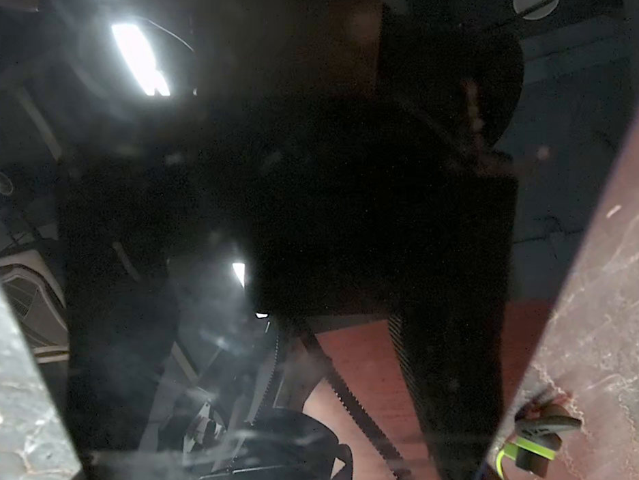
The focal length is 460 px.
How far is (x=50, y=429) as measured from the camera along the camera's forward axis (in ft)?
0.33

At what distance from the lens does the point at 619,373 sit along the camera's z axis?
0.18 meters

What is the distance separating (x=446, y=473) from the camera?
9.2 cm

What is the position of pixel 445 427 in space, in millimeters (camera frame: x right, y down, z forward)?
(22, 31, 86)

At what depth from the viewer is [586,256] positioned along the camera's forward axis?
0.12 metres

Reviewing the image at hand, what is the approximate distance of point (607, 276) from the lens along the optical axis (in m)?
0.13

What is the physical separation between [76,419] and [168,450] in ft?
0.06

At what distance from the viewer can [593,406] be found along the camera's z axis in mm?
194

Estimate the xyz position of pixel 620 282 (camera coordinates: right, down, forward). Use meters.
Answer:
(0.084, 0.011, 0.138)

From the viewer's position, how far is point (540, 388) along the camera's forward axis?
167 mm

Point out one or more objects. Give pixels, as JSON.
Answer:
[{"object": "blue-rimmed phone", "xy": [269, 156]}]

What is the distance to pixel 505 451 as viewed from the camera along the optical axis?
18.5 cm
